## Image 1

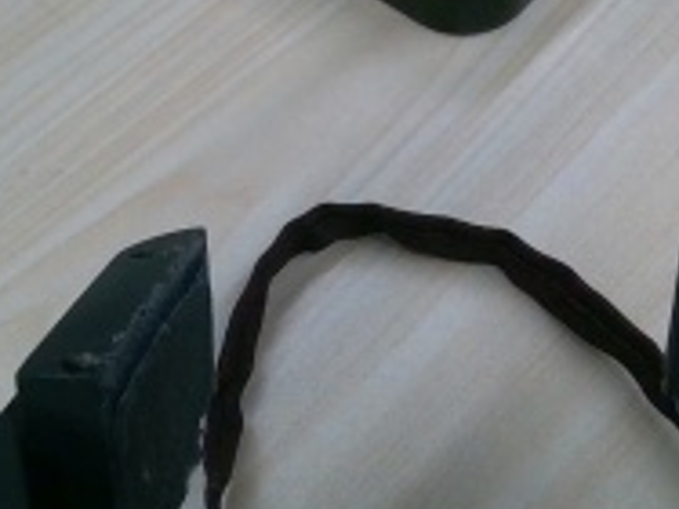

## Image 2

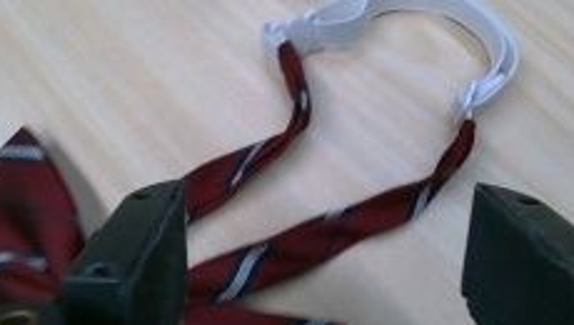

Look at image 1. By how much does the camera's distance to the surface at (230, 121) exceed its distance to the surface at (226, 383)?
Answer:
approximately 3.1 centimetres
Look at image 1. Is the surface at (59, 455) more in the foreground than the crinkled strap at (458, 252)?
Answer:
yes
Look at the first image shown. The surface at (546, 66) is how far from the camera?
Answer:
approximately 19.3 centimetres
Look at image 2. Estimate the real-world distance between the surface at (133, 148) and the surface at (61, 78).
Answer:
approximately 4.0 centimetres
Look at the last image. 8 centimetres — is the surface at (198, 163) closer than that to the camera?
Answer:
no
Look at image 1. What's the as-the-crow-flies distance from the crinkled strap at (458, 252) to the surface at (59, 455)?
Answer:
approximately 11.4 centimetres
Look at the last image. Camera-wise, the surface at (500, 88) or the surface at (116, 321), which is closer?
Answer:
the surface at (116, 321)
